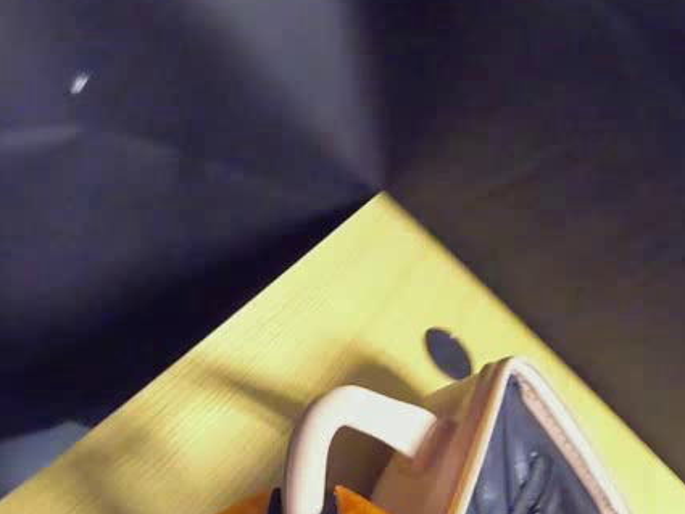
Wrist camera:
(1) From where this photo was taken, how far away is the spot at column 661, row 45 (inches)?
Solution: Approximately 10.7 inches.
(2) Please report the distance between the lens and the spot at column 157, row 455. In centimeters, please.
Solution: Roughly 23.8 centimeters.
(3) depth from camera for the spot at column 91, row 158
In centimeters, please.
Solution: I'd say 39.5 centimeters.
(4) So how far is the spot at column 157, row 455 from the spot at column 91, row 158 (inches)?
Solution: I'd say 11.4 inches.
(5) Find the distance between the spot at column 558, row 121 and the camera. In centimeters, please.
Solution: I'd estimate 36.0 centimeters.
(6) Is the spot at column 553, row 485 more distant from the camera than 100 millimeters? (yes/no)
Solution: yes
